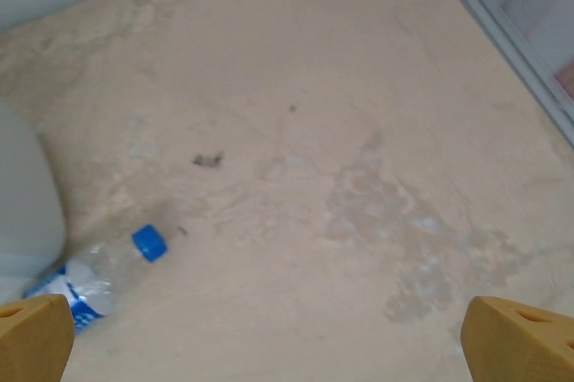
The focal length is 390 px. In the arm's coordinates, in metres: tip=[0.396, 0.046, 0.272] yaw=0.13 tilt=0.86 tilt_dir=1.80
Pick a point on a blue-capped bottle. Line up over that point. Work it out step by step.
Blue-capped bottle: at (101, 272)
Spot straight below the gripper: (304, 328)
Gap right in the image ≈ -0.165 m
Gap up in the image ≈ 0.042 m
Image right, in the arm's axes = (cos(yaw), sin(yaw)) = (cos(0.13), sin(0.13)) = (0.992, 0.130)
Image up, in the arm's axes = (-sin(yaw), cos(yaw)) = (-0.130, 0.992)
Move = gap right × image right + gap up × image up = -0.165 × (0.992, 0.130) + 0.042 × (-0.130, 0.992) = (-0.169, 0.020) m
Goal = tip + move = (0.396, 0.046) + (-0.169, 0.020) = (0.227, 0.066) m
Length of the move = √((-0.169)² + 0.020²) = 0.170 m
Lined up before moving (within 0.02 m)? 0.170 ≥ 0.02, so no
